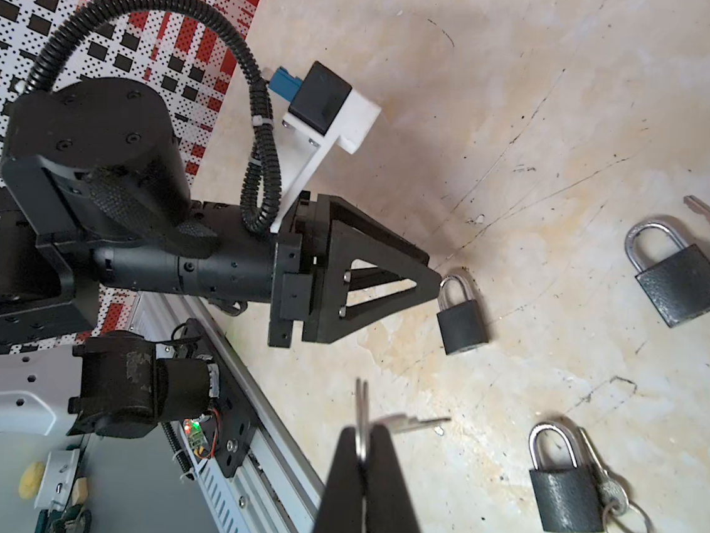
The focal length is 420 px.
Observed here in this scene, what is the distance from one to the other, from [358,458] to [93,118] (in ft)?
0.570

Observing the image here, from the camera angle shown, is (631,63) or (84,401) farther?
(84,401)

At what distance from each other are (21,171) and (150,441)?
53.9cm

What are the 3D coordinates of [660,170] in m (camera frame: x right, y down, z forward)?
(0.172, -0.051, 0.230)

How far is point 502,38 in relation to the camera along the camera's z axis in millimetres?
309

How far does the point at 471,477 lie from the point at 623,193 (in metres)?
0.191

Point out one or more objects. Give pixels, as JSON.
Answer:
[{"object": "key ring", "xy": [360, 407]}]

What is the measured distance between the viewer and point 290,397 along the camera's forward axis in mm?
427

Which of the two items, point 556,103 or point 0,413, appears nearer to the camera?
point 556,103

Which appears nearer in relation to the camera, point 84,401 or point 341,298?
point 341,298

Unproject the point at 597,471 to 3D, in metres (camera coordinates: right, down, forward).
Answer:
(0.131, 0.102, 0.240)

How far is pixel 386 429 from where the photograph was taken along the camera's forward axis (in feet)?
0.311

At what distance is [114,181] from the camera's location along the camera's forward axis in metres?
0.175

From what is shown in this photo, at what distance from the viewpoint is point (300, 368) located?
42.1cm

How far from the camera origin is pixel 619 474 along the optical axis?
23.3 cm

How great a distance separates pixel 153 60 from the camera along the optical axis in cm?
61.5

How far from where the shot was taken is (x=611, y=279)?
0.243 m

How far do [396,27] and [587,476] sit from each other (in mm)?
367
